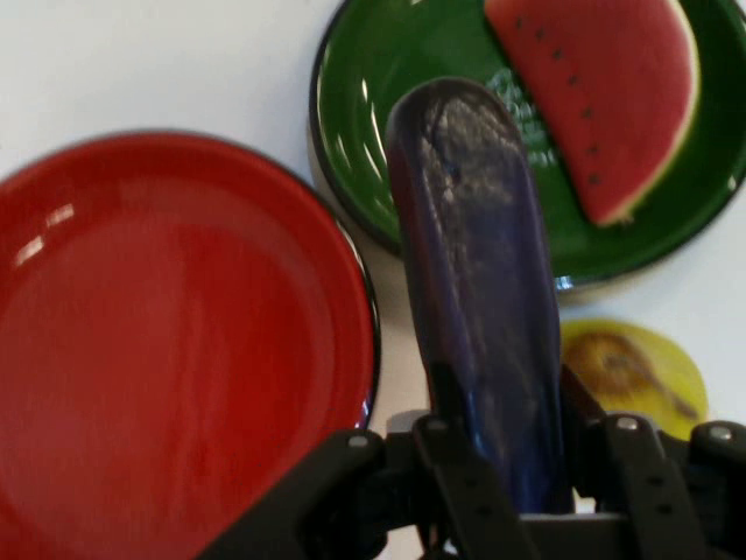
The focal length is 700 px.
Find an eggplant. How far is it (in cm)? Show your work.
Position in the image: (474, 250)
Edge pixels: (412, 310), (554, 286)
Span in pixels = sqrt((554 - 412)^2 + (310 - 286)^2) = 144 px
Physical span ≈ 3.5 cm
Depth = focal length * physical span / span in pixels = 700 * 3.5 / 144 = 17.0 cm
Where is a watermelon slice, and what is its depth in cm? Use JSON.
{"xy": [607, 69], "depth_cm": 35.0}
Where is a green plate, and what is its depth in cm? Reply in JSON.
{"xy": [381, 47], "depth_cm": 39.8}
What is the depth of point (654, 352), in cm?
26.2
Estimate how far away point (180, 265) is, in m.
0.38
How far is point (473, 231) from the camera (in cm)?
16.6
